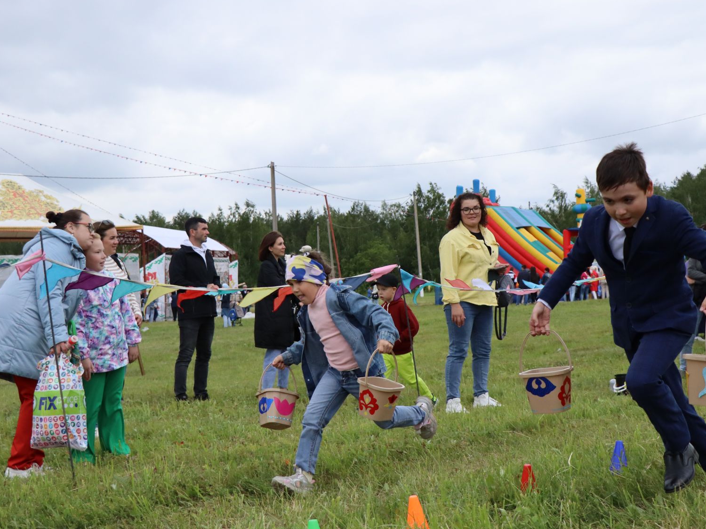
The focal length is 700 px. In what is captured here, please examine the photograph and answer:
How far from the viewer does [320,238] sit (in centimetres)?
7673

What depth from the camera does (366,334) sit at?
466cm

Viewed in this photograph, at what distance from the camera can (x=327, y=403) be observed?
462cm

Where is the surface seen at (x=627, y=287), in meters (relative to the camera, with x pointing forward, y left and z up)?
(3.46, -1.33, -0.11)

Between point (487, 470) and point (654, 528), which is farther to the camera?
point (487, 470)

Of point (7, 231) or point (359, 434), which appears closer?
point (359, 434)

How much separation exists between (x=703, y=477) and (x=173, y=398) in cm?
612

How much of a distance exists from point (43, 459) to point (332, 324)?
2417 mm

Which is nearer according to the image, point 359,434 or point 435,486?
point 435,486

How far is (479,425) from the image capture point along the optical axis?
561 cm

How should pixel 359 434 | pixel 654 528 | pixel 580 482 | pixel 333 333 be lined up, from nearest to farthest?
pixel 654 528
pixel 580 482
pixel 333 333
pixel 359 434

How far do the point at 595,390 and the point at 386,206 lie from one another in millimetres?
69429

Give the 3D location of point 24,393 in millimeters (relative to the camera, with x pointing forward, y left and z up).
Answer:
(4927, 2363, -929)

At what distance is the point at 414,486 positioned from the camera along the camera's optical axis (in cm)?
411

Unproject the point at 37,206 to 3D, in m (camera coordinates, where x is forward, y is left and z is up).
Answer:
(22.84, 10.52, 1.94)

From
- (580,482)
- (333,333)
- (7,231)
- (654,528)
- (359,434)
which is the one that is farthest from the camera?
(7,231)

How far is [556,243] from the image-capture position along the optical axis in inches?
1329

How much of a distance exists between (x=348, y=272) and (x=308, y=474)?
54.4m

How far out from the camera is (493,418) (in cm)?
584

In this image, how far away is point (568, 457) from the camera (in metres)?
4.15

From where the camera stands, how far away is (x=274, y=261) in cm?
792

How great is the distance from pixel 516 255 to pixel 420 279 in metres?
24.5

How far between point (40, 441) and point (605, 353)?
8.92 meters
